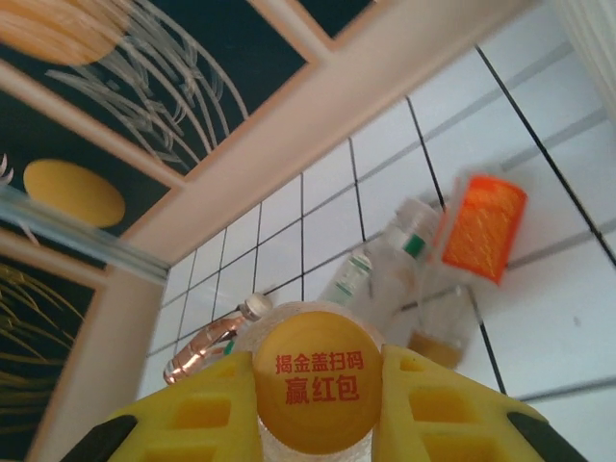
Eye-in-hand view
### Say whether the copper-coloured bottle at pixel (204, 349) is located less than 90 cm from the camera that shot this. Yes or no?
Yes.

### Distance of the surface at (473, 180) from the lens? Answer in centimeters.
30 cm.

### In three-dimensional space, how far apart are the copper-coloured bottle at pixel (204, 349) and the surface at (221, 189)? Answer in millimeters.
320 mm.

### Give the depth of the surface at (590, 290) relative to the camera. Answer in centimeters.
26 cm.

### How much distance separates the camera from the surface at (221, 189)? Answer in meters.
0.70 m.

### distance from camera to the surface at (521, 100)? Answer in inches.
15 in.

